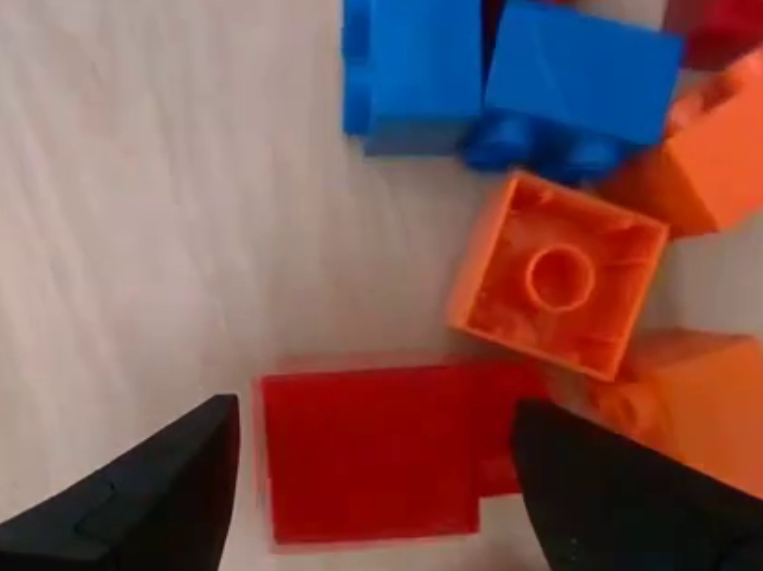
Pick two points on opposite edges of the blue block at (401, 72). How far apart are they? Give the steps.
Actual size ≈ 2.5 cm
Opposite edges: (346, 72), (481, 72)
Size in the image = 481 - 346 = 135 px
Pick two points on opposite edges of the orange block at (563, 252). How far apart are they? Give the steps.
Actual size ≈ 3.3 cm
Opposite edges: (528, 352), (584, 195)
Size in the image = √((584 - 528)² + (352 - 195)²) = 167 px
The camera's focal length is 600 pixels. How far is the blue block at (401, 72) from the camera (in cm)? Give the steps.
Distance = focal length · actual size / size in the image = 600 · 2.5 / 135 = 11.1 cm
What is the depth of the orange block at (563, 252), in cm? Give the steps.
Distance = focal length · actual size / size in the image = 600 · 3.3 / 167 = 11.9 cm
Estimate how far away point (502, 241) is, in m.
0.124
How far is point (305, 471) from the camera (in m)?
0.114
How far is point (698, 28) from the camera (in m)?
0.121
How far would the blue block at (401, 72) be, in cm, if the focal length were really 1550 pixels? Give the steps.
Distance = focal length · actual size / size in the image = 1550 · 2.5 / 135 = 28.7 cm
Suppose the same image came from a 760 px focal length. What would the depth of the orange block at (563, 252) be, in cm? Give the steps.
Distance = focal length · actual size / size in the image = 760 · 3.3 / 167 = 15.0 cm
